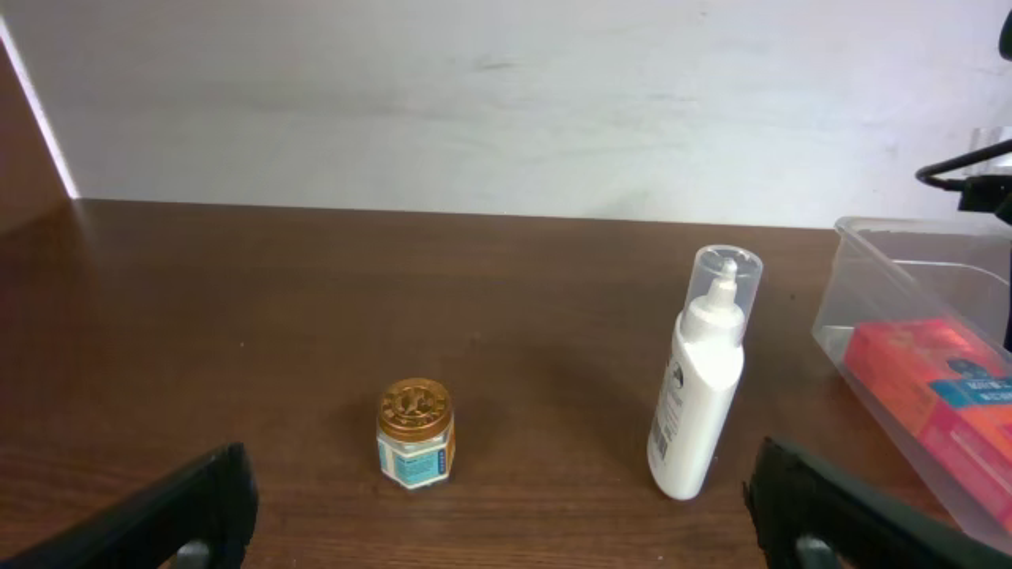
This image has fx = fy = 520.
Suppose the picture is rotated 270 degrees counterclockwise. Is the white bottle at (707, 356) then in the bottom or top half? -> Bottom.
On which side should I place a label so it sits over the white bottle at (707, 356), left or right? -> Right.
